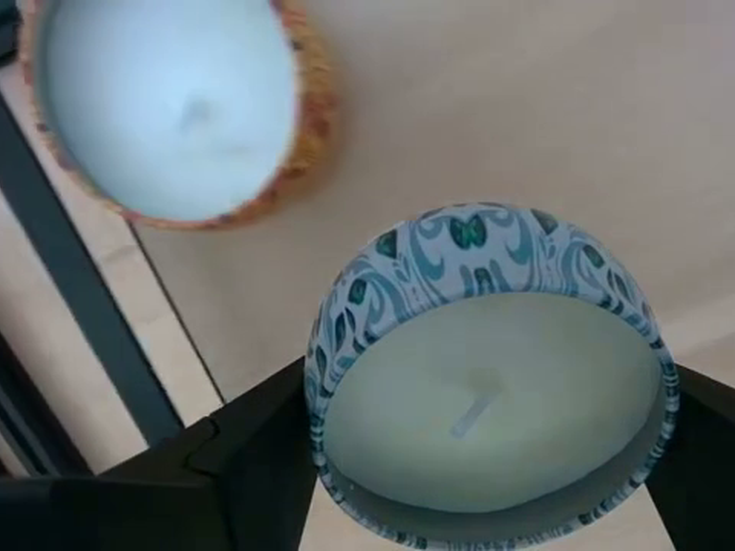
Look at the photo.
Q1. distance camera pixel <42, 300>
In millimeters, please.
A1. In this image, the depth of pixel <42, 300> is roughly 336 mm.

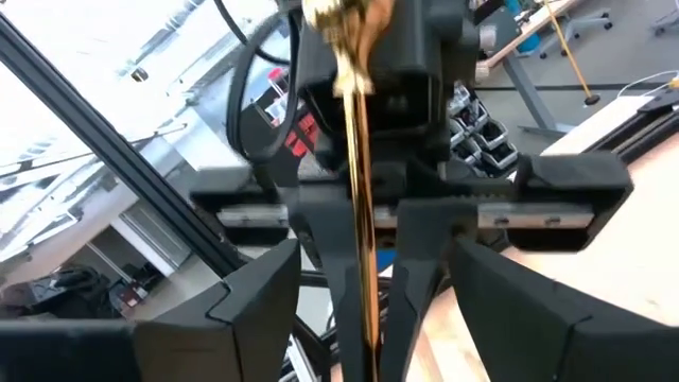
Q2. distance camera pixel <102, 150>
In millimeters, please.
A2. In this image, the depth of pixel <102, 150> is roughly 460 mm.

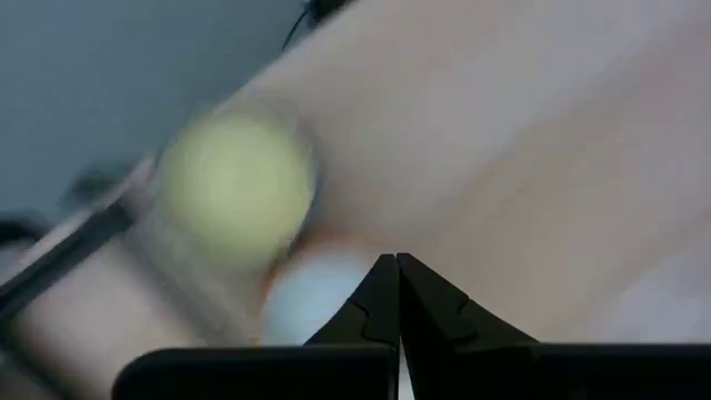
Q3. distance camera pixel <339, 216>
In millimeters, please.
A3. In this image, the depth of pixel <339, 216> is roughly 164 mm.

